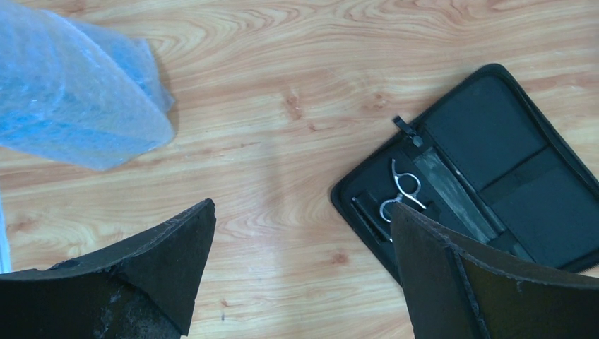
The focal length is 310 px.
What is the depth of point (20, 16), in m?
0.19
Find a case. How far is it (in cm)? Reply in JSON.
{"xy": [508, 155], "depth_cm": 30.4}
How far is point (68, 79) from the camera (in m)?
0.20
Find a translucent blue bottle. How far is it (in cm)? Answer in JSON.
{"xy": [70, 106], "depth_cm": 20.9}
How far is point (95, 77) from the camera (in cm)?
22.6
